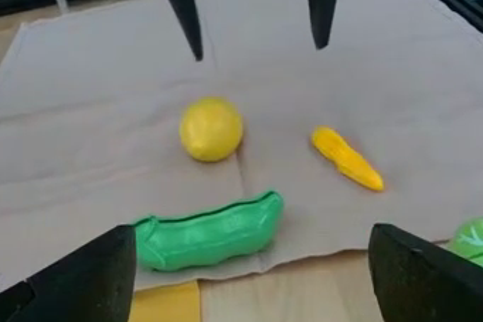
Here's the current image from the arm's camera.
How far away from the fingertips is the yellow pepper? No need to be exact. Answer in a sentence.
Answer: I estimate 20 centimetres.
